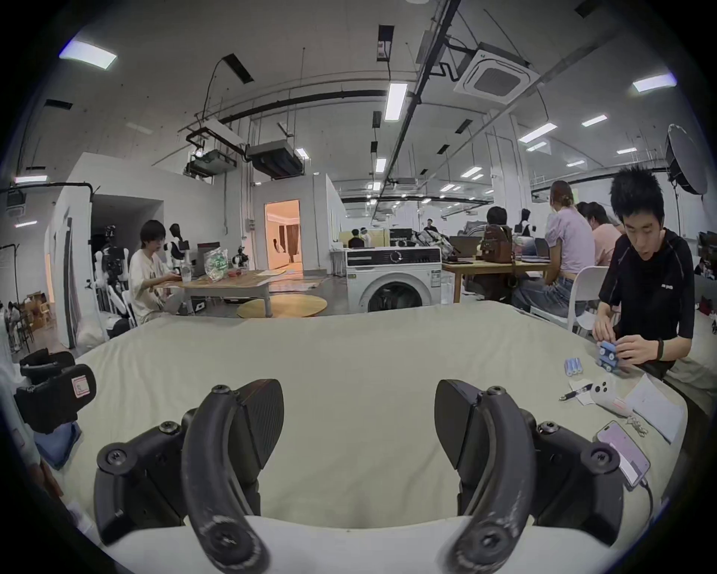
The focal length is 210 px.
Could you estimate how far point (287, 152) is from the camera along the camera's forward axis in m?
4.39

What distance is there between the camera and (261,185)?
5678mm

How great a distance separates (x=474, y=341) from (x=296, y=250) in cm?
637.8

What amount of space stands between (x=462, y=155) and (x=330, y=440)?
345.85 inches

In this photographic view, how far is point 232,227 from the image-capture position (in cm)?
521.3

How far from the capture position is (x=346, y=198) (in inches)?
295.60

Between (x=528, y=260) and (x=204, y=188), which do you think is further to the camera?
(x=204, y=188)

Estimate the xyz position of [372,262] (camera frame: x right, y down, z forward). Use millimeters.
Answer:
(85, -145, 1243)

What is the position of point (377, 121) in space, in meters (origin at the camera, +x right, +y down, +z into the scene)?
(0.642, -5.507, 5.651)

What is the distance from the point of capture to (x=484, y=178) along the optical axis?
6.08 meters

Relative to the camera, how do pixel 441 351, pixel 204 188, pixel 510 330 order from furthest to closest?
1. pixel 204 188
2. pixel 510 330
3. pixel 441 351

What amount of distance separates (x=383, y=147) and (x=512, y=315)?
26.149ft

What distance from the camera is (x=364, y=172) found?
7.23m

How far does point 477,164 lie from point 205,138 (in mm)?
8364

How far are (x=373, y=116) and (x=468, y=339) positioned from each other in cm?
736.7

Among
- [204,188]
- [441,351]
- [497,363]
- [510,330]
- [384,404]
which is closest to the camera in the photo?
[384,404]

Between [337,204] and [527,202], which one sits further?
[337,204]

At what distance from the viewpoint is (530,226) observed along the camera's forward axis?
2979 millimetres

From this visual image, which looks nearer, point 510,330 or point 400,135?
point 510,330

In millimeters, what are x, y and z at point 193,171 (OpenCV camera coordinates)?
(-4464, -3130, 4026)

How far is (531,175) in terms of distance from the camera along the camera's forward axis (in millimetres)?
4457

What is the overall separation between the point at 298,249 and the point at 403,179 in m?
4.87

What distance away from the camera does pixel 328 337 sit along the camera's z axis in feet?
2.36
